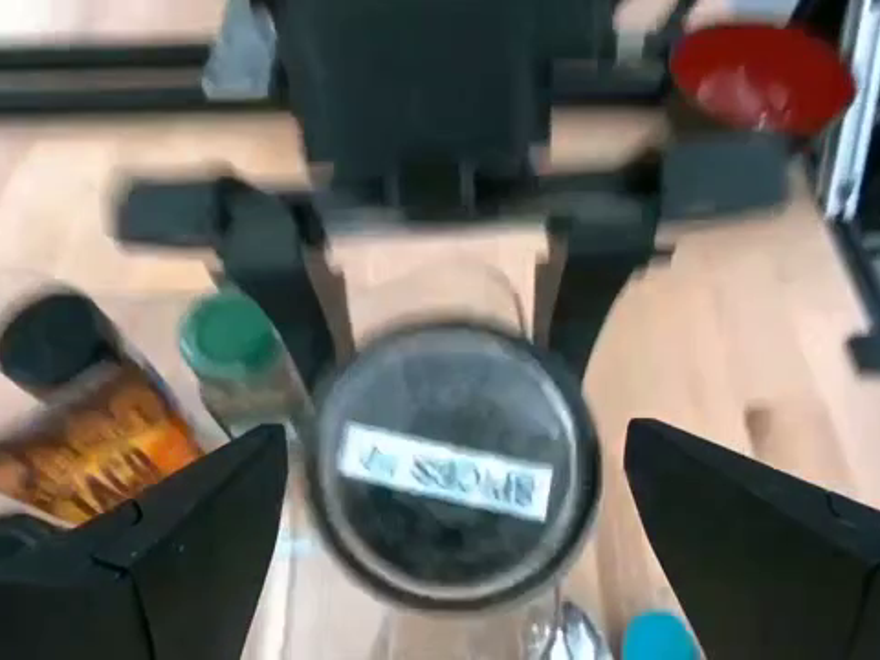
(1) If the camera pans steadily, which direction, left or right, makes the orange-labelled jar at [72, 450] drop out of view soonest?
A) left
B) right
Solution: B
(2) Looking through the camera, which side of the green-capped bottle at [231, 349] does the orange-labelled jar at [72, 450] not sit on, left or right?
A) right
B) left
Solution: A
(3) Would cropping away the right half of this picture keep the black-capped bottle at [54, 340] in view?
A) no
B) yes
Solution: B
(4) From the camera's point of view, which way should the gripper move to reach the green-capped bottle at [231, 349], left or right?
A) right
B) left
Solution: B
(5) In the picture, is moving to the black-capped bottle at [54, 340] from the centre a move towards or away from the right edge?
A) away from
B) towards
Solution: A
